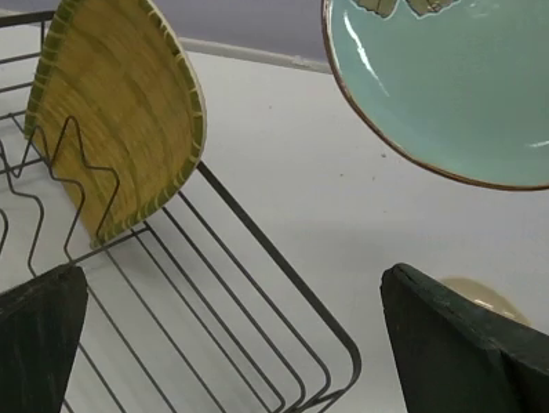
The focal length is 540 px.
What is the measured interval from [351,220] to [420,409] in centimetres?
47.8

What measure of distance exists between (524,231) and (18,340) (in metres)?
0.690

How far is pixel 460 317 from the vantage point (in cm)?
10.2

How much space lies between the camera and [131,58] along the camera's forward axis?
0.380 meters

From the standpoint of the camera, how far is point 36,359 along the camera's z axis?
0.376 ft

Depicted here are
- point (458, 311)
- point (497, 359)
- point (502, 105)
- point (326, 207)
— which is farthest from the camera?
point (326, 207)

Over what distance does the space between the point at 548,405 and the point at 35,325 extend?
9.8cm

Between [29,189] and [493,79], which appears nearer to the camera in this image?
[493,79]

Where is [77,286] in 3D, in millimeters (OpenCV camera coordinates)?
(-53, 22, 143)

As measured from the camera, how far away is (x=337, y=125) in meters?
0.695

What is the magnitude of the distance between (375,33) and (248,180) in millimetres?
300

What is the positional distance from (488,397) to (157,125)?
0.332 meters

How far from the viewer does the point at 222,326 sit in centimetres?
46.0

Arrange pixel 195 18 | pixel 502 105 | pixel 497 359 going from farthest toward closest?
1. pixel 195 18
2. pixel 502 105
3. pixel 497 359

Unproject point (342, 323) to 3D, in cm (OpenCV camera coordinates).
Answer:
(6.4, 11.0, 50.7)

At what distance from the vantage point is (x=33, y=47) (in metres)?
0.589

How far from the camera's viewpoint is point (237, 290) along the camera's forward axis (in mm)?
487

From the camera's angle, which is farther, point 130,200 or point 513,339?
point 130,200

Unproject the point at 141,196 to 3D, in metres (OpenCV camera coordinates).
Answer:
(-0.101, -0.007, 0.407)

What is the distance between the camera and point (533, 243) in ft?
2.230

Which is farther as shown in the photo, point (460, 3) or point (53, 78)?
point (53, 78)

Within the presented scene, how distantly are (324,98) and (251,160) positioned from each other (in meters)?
0.180

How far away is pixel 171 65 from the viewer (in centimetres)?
34.9
